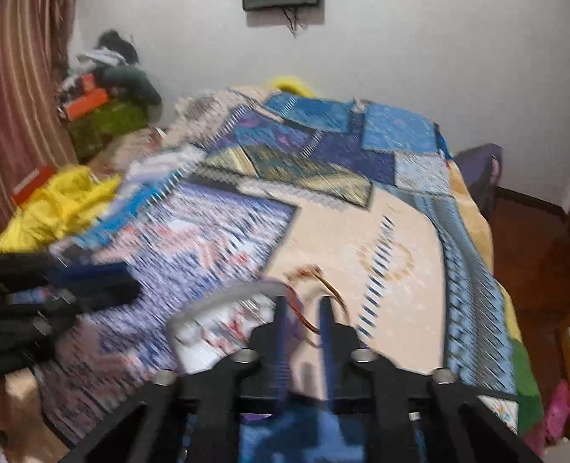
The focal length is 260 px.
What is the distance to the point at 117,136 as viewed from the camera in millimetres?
1329

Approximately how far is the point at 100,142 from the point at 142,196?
1.43 m

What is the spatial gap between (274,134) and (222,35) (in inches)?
43.28

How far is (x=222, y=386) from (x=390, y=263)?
0.667 feet

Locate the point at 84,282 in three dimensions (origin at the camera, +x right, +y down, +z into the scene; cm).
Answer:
(-11.1, 2.7, 11.1)

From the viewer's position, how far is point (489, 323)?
17.0cm

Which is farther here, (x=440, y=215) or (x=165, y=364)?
(x=440, y=215)

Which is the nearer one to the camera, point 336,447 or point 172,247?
point 336,447

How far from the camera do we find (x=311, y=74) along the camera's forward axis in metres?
1.22

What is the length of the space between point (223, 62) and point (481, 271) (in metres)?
1.57

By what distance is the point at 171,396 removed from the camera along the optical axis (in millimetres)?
56

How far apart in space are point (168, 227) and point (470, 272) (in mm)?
339

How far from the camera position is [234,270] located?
0.25 meters

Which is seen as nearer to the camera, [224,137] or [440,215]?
[440,215]

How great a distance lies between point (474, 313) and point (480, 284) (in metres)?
0.05

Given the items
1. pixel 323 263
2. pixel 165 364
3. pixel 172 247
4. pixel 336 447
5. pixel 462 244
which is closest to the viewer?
pixel 336 447

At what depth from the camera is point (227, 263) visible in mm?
254

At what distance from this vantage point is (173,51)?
4.117ft

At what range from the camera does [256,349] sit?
0.269ft

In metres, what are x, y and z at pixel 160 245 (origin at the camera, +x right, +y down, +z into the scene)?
(-0.139, 0.014, 0.269)

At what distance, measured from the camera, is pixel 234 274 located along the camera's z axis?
0.802 feet

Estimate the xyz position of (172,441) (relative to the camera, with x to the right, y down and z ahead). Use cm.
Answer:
(-3.1, 5.5, 4.8)

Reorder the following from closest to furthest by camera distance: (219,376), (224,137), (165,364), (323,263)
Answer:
(219,376) < (165,364) < (323,263) < (224,137)
